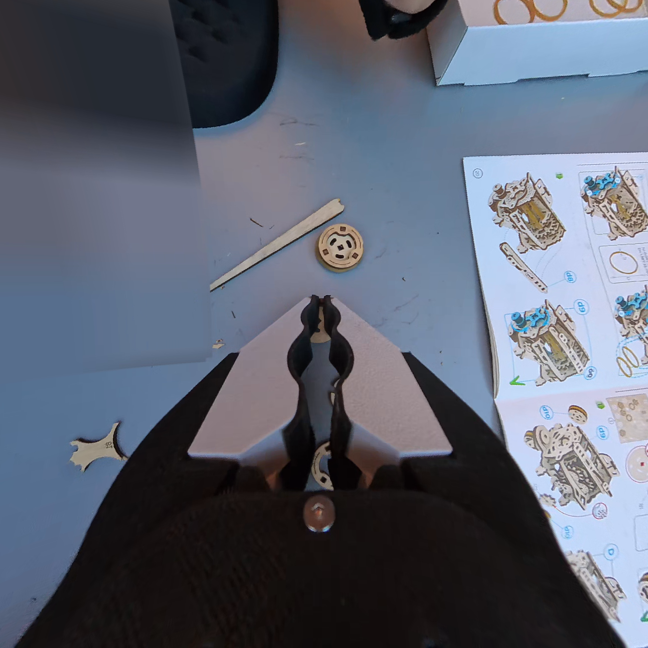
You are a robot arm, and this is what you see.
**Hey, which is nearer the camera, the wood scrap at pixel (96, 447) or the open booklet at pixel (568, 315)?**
wood scrap

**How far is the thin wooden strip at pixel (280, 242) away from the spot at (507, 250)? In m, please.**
0.142

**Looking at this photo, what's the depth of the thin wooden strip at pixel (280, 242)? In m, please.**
0.158

